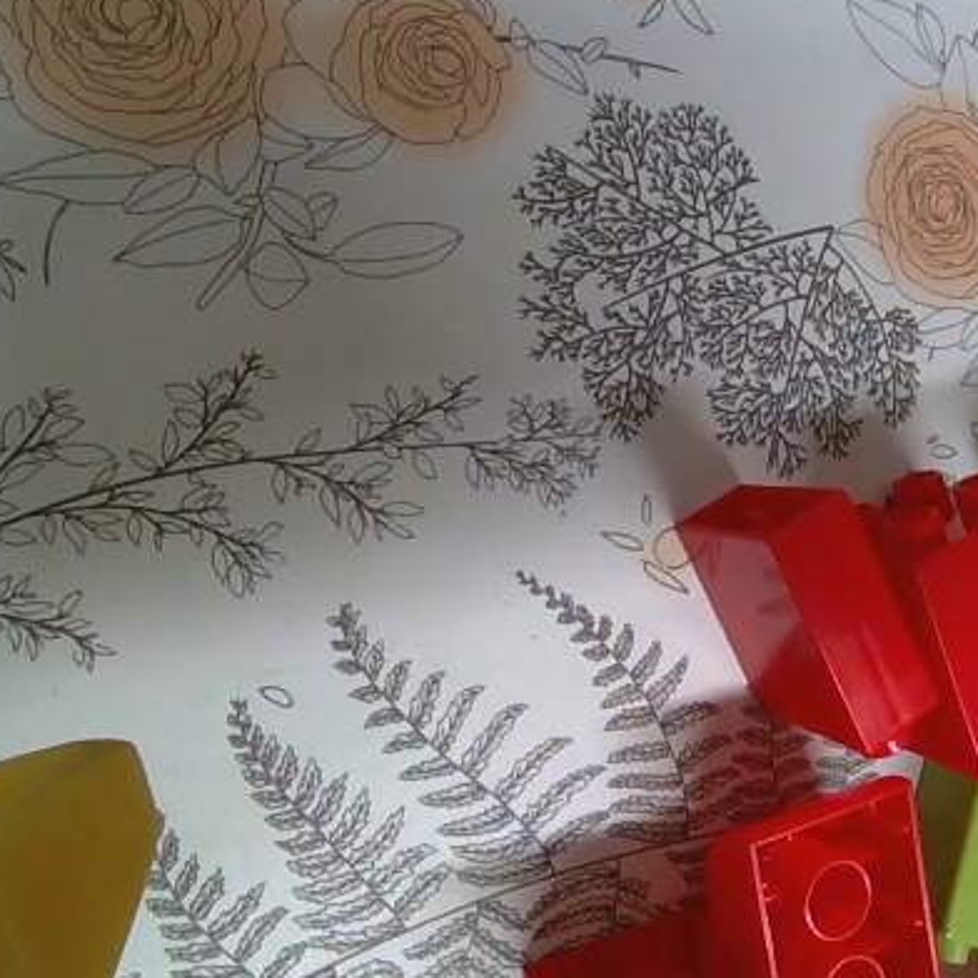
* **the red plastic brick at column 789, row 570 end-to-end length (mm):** 45
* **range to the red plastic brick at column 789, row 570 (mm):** 142
